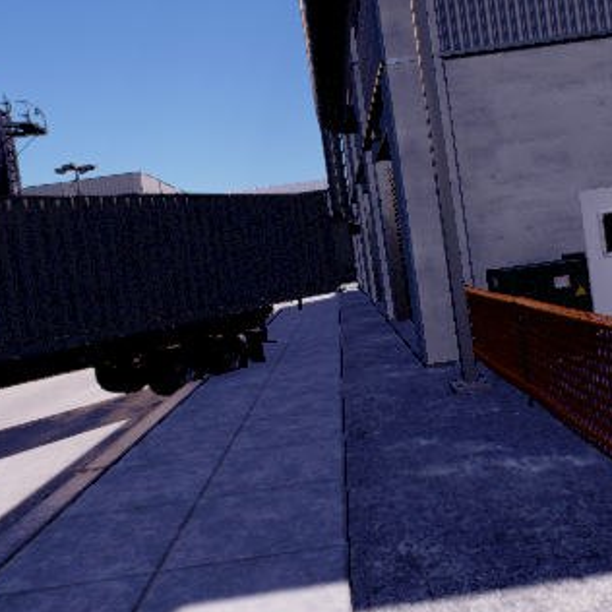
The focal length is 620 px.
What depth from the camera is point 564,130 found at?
32.9ft

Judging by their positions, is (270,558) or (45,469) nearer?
(270,558)

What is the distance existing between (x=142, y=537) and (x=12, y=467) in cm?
465

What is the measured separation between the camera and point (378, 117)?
1364 centimetres

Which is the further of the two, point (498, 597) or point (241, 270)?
point (241, 270)

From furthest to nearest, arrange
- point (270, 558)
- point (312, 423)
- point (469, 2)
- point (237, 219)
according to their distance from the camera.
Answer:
point (237, 219), point (469, 2), point (312, 423), point (270, 558)

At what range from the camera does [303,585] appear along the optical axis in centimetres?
370

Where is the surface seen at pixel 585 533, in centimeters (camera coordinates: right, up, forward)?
(184, -147, 399)

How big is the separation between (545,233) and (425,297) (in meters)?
2.33

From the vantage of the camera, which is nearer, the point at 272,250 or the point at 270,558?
the point at 270,558

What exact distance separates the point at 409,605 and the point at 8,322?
7915 mm

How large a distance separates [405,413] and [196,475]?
278cm

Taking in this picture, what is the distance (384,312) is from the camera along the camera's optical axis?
62.6 ft

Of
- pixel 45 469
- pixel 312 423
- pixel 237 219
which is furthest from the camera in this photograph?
pixel 237 219

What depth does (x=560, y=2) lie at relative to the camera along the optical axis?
32.4 feet

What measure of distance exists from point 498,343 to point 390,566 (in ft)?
15.8

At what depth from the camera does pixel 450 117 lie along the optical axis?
9.94 meters

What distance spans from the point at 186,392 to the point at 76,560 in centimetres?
603

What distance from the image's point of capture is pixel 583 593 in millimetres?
3362

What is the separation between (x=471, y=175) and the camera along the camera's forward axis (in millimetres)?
10172

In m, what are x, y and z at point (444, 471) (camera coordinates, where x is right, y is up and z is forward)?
(1.25, -1.46, 5.51)

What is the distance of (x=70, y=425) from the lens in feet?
35.7

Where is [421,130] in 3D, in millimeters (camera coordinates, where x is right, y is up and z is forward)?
(1934, 2901, 9959)
